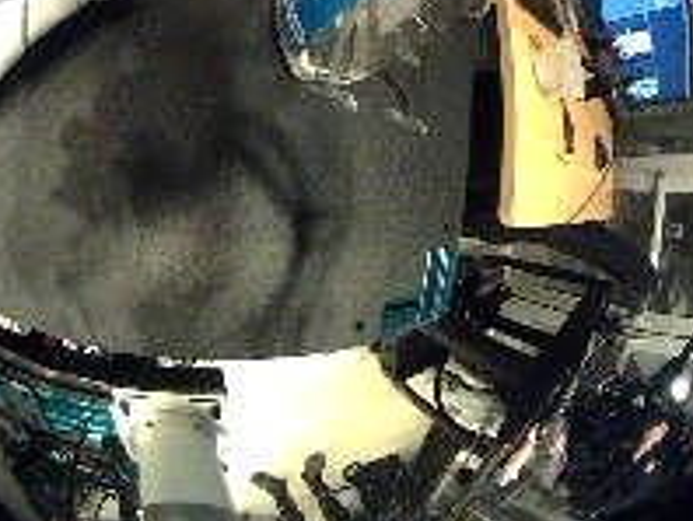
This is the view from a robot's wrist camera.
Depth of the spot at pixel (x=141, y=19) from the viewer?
8.9cm
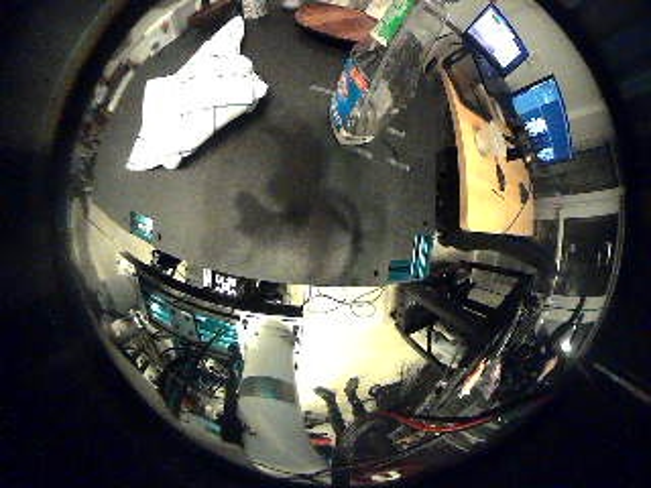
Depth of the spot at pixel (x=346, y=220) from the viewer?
22.5cm
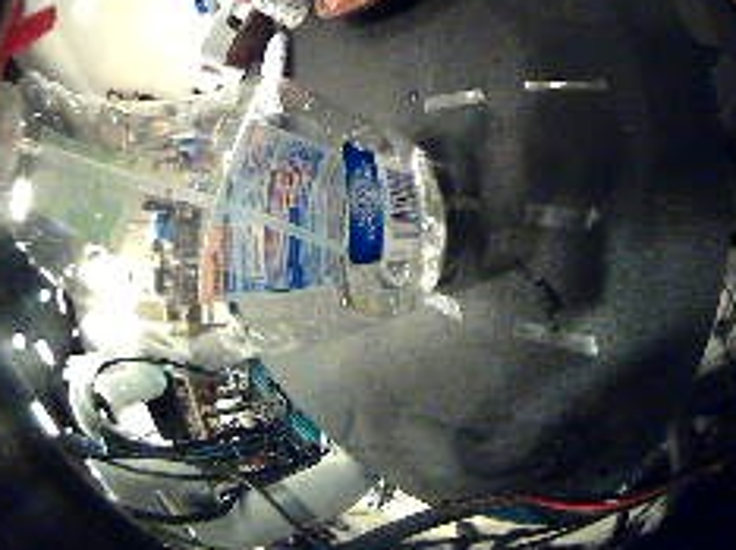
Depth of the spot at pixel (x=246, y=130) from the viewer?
6.0cm
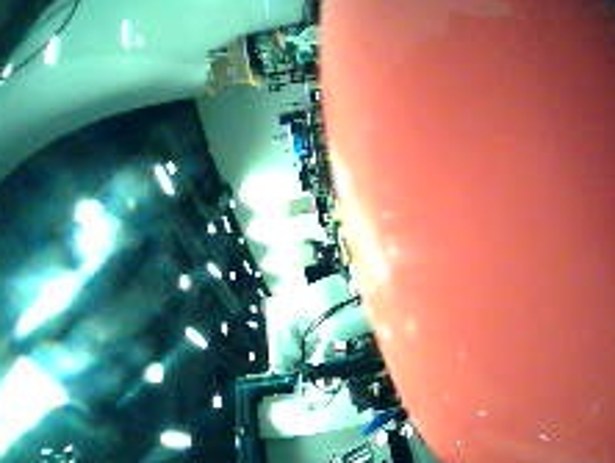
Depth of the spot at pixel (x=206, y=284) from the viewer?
413.6cm
